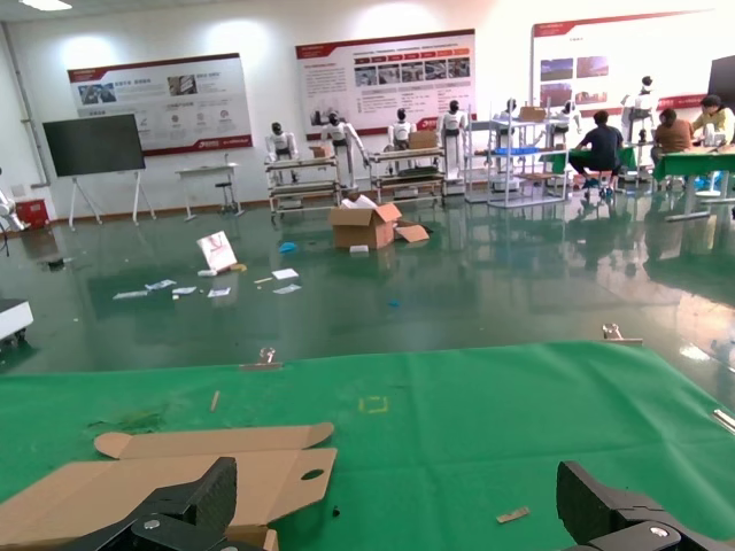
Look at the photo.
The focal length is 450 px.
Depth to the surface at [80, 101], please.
6.26 m.
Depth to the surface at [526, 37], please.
6.62 m.
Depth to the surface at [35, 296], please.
3.72 m.
